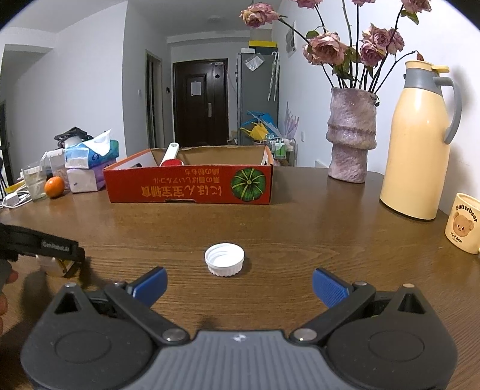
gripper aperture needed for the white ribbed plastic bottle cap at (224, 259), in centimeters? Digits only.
4.0

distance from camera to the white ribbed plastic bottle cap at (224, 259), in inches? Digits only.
9.0

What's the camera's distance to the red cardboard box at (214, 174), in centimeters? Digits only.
36.4

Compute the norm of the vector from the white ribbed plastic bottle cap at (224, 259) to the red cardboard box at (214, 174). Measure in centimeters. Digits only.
18.0

